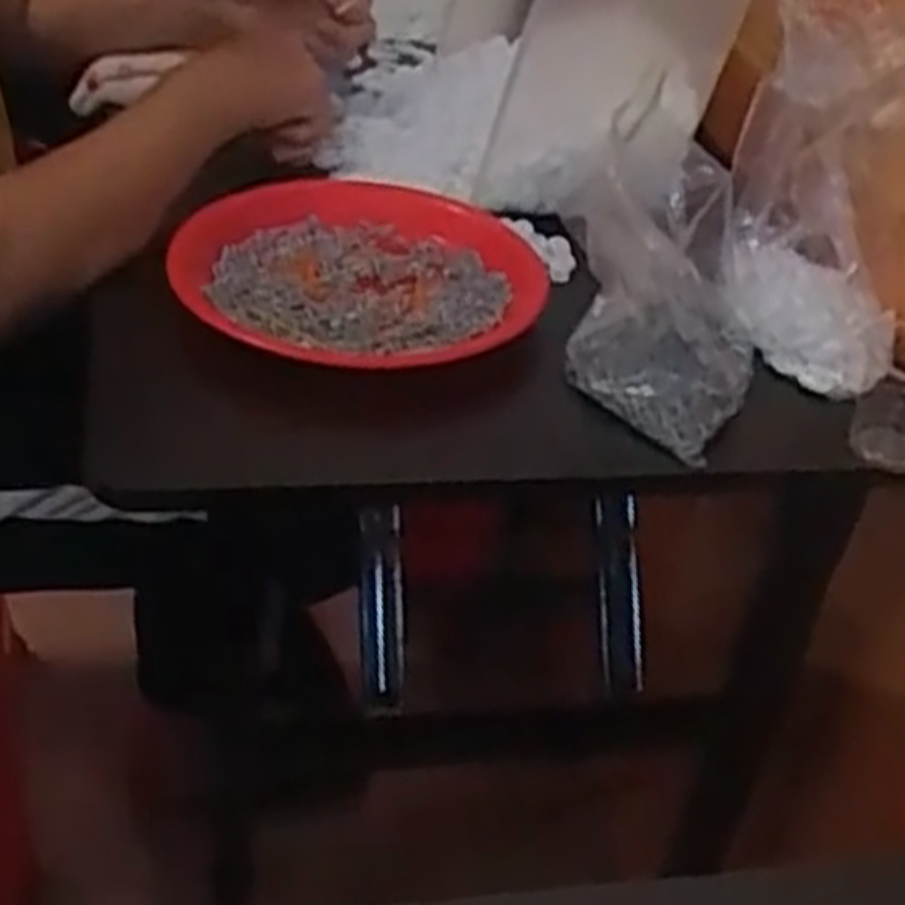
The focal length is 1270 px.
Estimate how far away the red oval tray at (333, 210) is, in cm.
83.7
